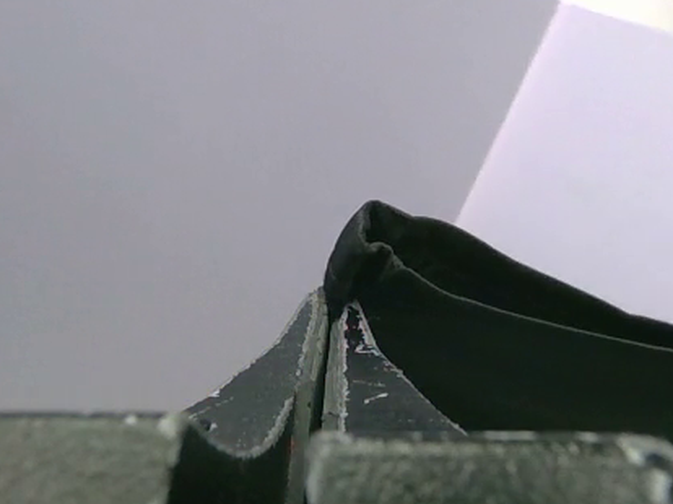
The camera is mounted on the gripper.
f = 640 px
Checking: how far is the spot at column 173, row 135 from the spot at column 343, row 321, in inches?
approximately 26.2 inches

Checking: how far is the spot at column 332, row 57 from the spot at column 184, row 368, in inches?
approximately 18.9 inches

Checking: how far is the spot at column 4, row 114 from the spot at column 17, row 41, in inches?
approximately 2.9 inches

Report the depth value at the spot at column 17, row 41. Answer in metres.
approximately 0.607 metres

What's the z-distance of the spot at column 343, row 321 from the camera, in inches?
approximately 4.9 inches

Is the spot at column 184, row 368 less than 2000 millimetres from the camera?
yes

